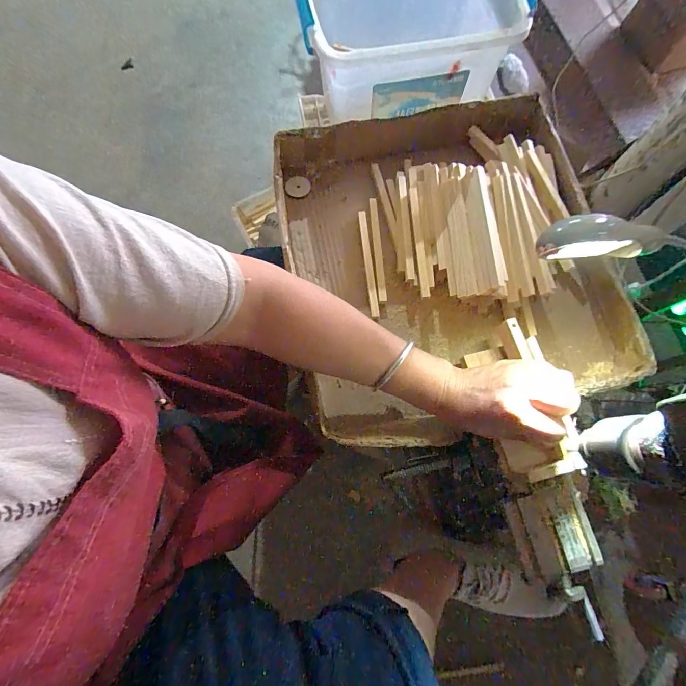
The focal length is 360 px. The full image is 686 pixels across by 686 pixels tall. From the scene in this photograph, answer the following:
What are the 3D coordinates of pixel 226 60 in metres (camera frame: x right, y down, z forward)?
(-0.454, -1.099, 1.420)

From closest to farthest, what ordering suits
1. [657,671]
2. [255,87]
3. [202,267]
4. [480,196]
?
[202,267] → [480,196] → [657,671] → [255,87]

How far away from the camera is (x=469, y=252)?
450mm

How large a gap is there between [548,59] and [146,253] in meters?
1.94

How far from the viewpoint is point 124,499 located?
0.795ft

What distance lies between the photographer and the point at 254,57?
141.5 centimetres

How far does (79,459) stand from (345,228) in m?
0.42

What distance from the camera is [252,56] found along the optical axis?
141.5 cm

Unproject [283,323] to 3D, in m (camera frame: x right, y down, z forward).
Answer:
(-0.056, -0.018, 0.338)

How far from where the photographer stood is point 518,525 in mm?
443

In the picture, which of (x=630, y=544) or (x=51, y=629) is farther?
(x=630, y=544)

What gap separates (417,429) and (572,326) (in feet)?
0.82

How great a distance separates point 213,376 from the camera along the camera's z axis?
52.5cm

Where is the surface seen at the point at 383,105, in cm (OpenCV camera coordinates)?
(5.4, -32.4, 49.6)

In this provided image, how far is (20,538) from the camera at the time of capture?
178mm

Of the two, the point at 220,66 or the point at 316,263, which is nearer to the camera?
the point at 316,263

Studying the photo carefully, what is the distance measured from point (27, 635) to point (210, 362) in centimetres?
36.8

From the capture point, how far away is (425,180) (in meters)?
0.52

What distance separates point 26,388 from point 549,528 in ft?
1.74

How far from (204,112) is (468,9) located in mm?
1198

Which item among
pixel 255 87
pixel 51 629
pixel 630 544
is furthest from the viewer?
pixel 255 87

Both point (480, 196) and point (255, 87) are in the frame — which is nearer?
point (480, 196)

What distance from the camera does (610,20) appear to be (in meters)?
1.36
